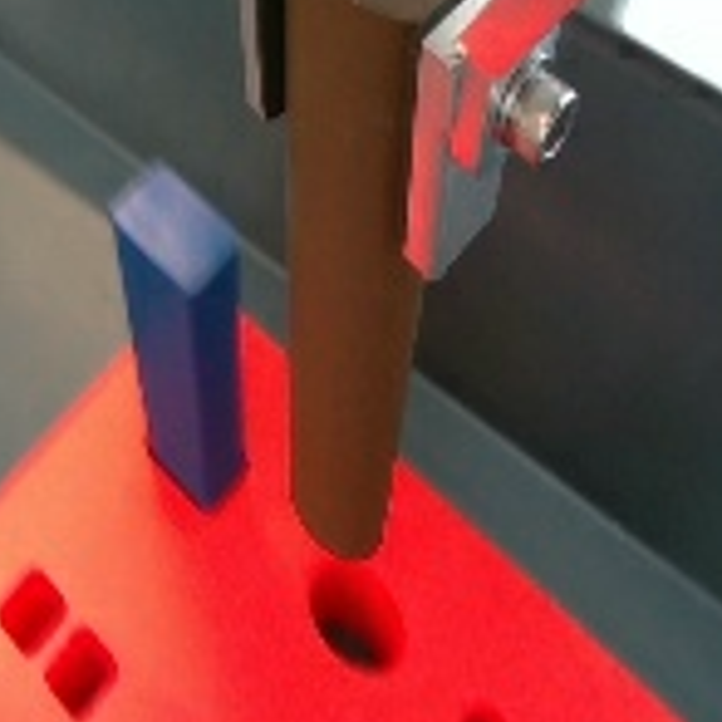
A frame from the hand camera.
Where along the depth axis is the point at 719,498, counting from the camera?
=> Looks like 0.329 m.
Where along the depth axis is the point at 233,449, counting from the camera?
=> Looks like 0.274 m.
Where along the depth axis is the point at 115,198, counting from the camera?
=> Looks like 0.407 m.
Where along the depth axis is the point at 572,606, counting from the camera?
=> Looks like 0.340 m.
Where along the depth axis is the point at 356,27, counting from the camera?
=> Looks like 0.124 m.
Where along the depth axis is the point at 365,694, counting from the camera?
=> Looks like 0.264 m.
